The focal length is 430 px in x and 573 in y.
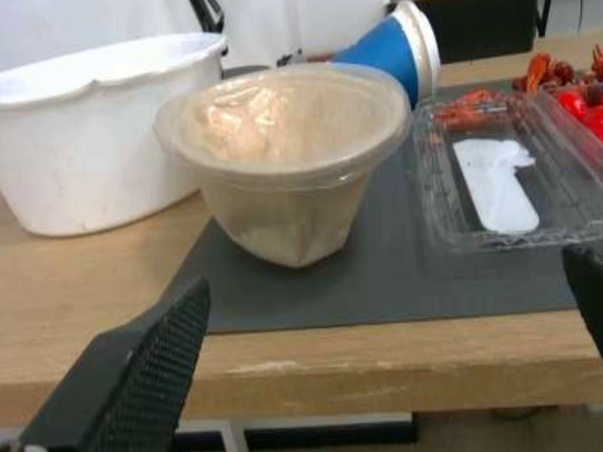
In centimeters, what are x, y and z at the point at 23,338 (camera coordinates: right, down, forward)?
(-17.3, 5.3, 28.5)

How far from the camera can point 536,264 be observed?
0.224 metres

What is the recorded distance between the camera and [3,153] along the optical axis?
348 mm

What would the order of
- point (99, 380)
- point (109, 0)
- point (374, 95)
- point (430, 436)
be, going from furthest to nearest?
1. point (430, 436)
2. point (109, 0)
3. point (374, 95)
4. point (99, 380)

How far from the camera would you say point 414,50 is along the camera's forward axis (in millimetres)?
439

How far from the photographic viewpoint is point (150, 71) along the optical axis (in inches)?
13.22

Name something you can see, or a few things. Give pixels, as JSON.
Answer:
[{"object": "tub", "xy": [282, 159]}]

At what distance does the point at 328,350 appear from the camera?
0.705 ft

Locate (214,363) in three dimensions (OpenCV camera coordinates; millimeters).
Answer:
(-44, 54, 227)

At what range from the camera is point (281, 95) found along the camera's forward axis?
355 millimetres

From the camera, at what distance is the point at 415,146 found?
34.2 centimetres

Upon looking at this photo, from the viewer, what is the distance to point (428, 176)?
0.964 ft

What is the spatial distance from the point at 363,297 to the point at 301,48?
0.596m

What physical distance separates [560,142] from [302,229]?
192mm

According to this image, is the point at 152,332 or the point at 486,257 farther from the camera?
the point at 486,257

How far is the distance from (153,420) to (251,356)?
136 mm

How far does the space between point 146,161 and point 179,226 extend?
0.047 metres

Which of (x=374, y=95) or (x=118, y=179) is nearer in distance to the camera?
(x=374, y=95)
